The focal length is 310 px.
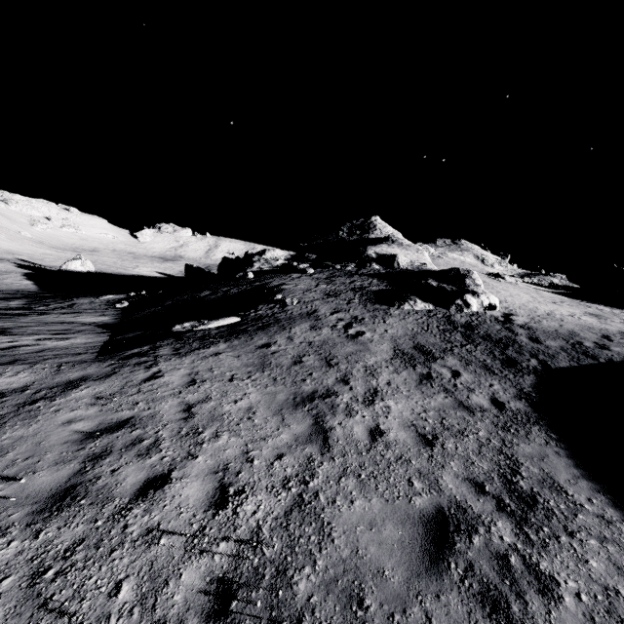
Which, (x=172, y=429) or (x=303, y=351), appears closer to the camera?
(x=172, y=429)

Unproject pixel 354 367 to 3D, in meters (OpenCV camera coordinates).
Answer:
(1.35, 1.76, 9.96)

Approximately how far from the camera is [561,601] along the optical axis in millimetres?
3459

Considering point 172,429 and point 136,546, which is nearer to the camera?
point 136,546

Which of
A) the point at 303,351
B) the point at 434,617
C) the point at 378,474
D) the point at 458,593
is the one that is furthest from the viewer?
the point at 303,351

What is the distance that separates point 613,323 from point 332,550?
2404cm

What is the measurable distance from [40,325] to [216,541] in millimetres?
15018

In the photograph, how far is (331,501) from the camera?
4648 mm

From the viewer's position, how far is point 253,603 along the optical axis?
3.32 metres

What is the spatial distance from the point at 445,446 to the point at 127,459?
231 inches

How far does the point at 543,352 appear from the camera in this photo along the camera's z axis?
12.7m

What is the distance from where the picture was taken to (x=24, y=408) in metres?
6.43

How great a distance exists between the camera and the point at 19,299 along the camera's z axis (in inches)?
900

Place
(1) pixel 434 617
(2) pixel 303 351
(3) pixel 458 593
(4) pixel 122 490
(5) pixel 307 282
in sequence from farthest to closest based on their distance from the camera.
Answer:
(5) pixel 307 282 > (2) pixel 303 351 > (4) pixel 122 490 > (3) pixel 458 593 > (1) pixel 434 617

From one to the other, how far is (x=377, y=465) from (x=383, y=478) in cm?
32

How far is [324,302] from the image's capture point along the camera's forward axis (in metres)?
18.7

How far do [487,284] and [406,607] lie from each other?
2986 centimetres

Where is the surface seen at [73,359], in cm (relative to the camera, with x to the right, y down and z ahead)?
(-698, 139, 914)

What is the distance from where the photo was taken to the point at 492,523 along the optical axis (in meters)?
4.46

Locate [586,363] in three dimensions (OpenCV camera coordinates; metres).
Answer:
(10.33, 1.93, 11.74)

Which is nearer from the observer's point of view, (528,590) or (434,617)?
(434,617)

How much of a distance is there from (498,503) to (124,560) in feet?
17.1

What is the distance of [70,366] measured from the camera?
8.50 meters
